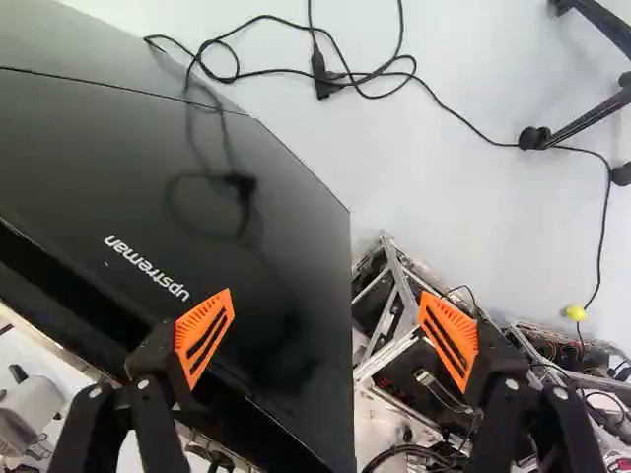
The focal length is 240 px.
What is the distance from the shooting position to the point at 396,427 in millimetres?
493

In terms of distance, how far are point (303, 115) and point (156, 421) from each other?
0.877 metres

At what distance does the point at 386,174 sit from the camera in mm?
853

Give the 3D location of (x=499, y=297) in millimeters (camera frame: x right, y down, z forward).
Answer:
(754, 215, 1015)

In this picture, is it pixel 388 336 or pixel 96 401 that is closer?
pixel 96 401

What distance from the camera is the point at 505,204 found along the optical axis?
0.863 meters

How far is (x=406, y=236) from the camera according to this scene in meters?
0.938

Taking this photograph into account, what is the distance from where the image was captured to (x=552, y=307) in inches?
40.14

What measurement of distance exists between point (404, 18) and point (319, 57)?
0.880 ft

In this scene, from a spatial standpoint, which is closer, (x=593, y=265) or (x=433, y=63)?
(x=433, y=63)

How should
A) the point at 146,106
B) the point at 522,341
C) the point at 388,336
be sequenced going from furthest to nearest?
the point at 522,341, the point at 388,336, the point at 146,106

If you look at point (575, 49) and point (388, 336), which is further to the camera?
point (575, 49)

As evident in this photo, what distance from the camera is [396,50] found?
70.6 cm

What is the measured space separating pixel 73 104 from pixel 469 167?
38.63 inches

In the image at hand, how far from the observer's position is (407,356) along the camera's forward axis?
484 millimetres

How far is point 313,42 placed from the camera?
0.710m

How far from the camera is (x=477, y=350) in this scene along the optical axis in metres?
0.119

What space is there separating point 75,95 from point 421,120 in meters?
0.835

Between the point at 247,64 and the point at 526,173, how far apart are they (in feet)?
3.336

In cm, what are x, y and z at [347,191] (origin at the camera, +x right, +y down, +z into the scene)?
(8.2, -21.1, 88.8)

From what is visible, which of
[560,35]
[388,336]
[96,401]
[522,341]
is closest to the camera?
[96,401]

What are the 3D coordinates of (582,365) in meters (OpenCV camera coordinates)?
(1.089, 0.499, 0.960)

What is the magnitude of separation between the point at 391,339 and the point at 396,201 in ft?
1.813
